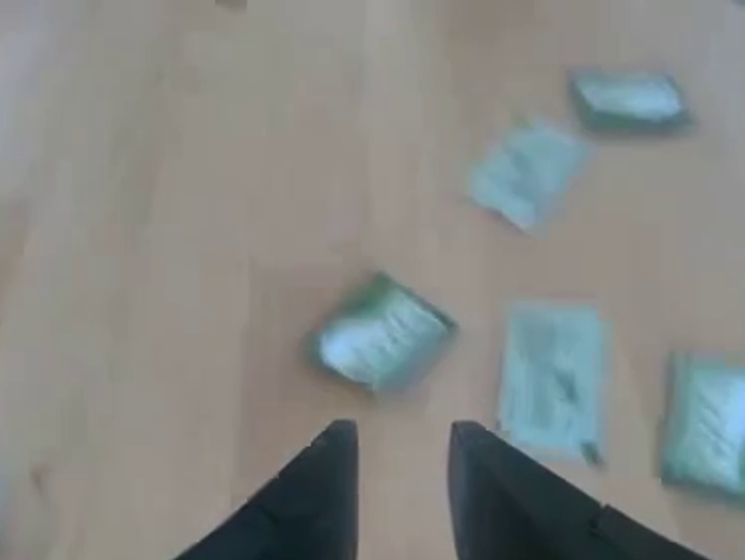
How about the packet, does it exceed 7 centimetres across?
no

